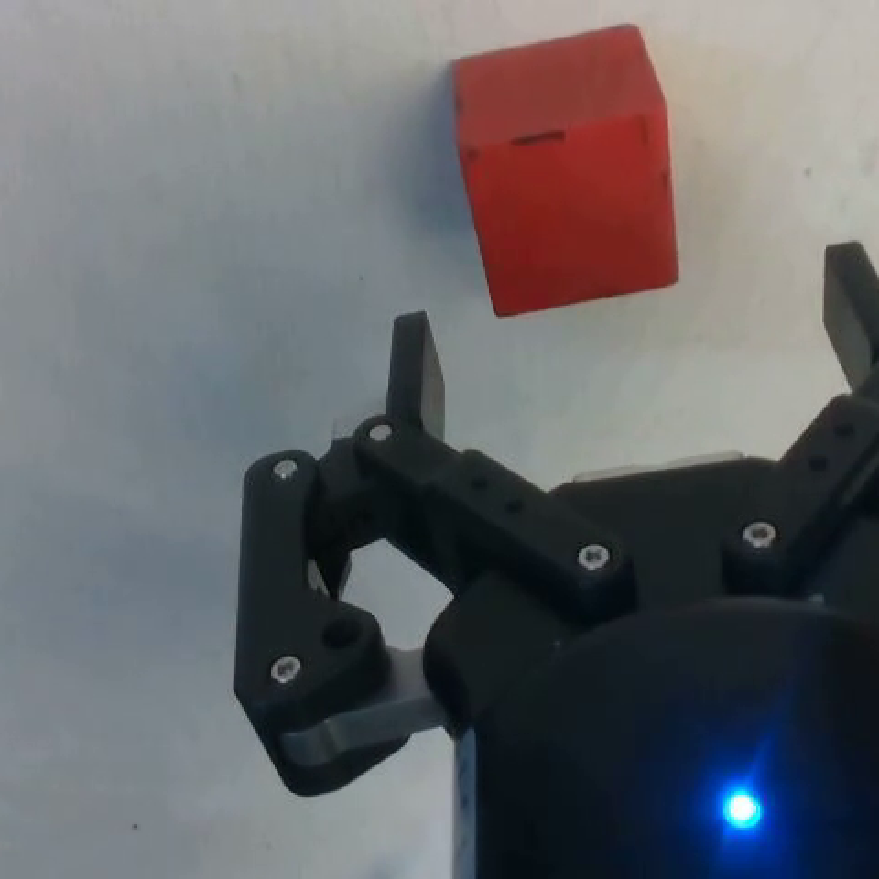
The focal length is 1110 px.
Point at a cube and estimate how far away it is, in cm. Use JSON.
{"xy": [559, 118], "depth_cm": 26.1}
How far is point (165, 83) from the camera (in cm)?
29.8
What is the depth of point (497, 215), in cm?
27.0
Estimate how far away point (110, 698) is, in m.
0.479
